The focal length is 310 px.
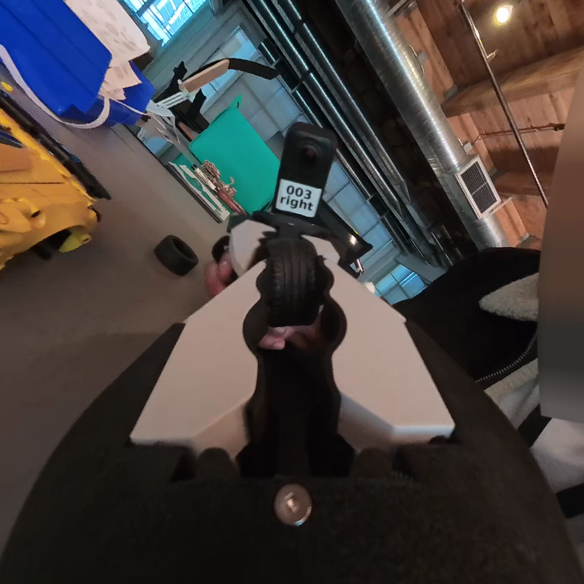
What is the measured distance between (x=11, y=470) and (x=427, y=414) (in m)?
0.144

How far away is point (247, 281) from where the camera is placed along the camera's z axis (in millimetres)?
115

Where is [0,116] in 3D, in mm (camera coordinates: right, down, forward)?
(-161, -97, 175)

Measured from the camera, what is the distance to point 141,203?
0.413m

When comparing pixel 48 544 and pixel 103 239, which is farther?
pixel 103 239

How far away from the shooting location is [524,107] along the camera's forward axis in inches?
124.54

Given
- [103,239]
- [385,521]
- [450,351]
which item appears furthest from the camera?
[450,351]

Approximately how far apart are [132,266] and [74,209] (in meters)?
0.105

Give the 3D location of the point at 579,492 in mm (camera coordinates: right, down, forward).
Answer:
(210, 145, 219)

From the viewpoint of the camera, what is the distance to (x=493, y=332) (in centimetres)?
32.3

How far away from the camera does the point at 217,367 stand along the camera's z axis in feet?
0.261

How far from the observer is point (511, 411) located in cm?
28.0

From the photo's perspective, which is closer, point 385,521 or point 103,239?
point 385,521

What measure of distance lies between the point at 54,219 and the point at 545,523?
213 mm

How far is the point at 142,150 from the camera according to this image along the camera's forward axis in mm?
616

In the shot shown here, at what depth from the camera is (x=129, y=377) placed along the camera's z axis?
0.077 m

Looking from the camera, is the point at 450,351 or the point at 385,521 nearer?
the point at 385,521

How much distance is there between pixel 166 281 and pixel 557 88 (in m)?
3.386

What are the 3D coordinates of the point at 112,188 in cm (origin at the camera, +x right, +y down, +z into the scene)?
(-21.1, -12.2, 36.9)

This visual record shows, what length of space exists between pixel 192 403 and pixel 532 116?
4.422m

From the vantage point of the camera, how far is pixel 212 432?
65 mm

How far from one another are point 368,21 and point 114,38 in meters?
3.435

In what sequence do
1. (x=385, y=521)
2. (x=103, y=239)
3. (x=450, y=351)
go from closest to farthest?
1. (x=385, y=521)
2. (x=103, y=239)
3. (x=450, y=351)
